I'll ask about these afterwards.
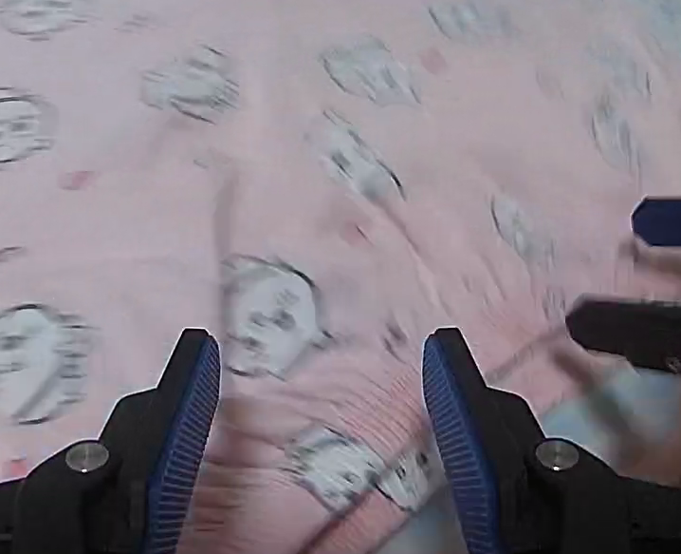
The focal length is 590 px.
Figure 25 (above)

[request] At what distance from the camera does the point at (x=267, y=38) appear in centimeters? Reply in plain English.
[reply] Looking through the camera, the point at (x=267, y=38) is about 23.6 cm away.
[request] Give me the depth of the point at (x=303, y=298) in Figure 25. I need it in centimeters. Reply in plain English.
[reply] The distance from the camera to the point at (x=303, y=298) in Figure 25 comes out to 17.3 cm.
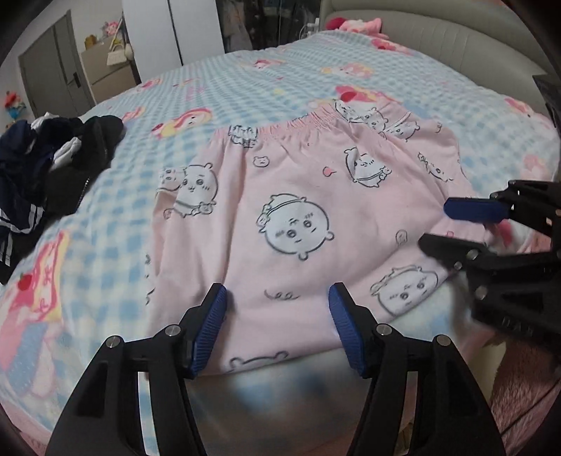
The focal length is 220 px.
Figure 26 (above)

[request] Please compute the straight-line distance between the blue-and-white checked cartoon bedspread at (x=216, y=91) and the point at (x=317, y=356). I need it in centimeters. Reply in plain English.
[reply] The actual distance between the blue-and-white checked cartoon bedspread at (x=216, y=91) and the point at (x=317, y=356) is close to 55.2 cm.
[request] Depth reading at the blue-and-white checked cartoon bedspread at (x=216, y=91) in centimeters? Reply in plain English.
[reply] The photo places the blue-and-white checked cartoon bedspread at (x=216, y=91) at a depth of 43.1 cm.
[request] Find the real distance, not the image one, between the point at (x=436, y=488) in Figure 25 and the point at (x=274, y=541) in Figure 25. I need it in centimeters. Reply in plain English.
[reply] From the point at (x=436, y=488) in Figure 25 to the point at (x=274, y=541) in Figure 25 it is 4.6 cm.
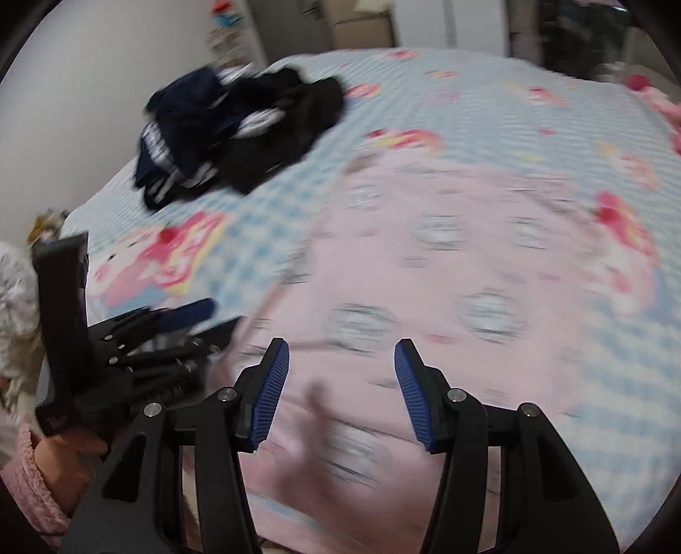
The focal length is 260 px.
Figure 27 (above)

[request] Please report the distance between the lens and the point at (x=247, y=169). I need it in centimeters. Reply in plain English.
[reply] The point at (x=247, y=169) lies at roughly 31.3 cm from the camera.
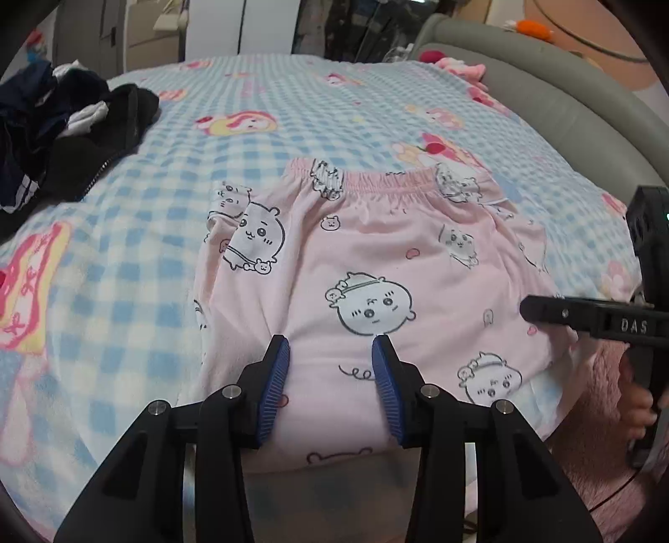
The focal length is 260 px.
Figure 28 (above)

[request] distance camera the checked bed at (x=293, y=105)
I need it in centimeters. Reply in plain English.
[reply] From the lens, the checked bed at (x=293, y=105) is about 37.6 cm away.
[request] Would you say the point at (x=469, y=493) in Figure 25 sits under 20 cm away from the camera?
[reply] yep
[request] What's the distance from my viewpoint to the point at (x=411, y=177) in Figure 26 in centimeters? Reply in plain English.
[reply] Along the camera's viewing axis, the point at (x=411, y=177) in Figure 26 is 14.4 cm out.
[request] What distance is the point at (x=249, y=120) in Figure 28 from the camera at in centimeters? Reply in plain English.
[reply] The depth of the point at (x=249, y=120) in Figure 28 is 29.0 cm.
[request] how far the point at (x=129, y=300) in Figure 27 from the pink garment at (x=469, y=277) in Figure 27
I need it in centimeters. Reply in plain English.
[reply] Measured point to point, the point at (x=129, y=300) in Figure 27 and the pink garment at (x=469, y=277) in Figure 27 are 31.1 cm apart.
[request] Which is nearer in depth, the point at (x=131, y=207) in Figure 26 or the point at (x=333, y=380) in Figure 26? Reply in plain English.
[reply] In the depth comparison of the point at (x=131, y=207) in Figure 26 and the point at (x=333, y=380) in Figure 26, the closer one is the point at (x=333, y=380) in Figure 26.
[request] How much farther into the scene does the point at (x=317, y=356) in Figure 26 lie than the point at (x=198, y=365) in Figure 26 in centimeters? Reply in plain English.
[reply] The distance from the camera to the point at (x=317, y=356) in Figure 26 minus the distance to the point at (x=198, y=365) in Figure 26 comes out to 2.4 cm.
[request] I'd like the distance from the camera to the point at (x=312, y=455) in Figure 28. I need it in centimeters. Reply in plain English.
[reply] Seen from the camera, the point at (x=312, y=455) in Figure 28 lies at a depth of 8.0 cm.
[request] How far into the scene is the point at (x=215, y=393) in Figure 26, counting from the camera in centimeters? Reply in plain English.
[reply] The range from the camera to the point at (x=215, y=393) in Figure 26 is 7.8 cm.
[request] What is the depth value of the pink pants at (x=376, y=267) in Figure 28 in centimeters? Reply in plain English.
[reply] The distance from the camera to the pink pants at (x=376, y=267) in Figure 28 comes out to 13.9 cm.
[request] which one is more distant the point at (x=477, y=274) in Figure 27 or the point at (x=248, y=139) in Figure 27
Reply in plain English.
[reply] Depth comparison of the point at (x=477, y=274) in Figure 27 and the point at (x=248, y=139) in Figure 27: the farther is the point at (x=248, y=139) in Figure 27.
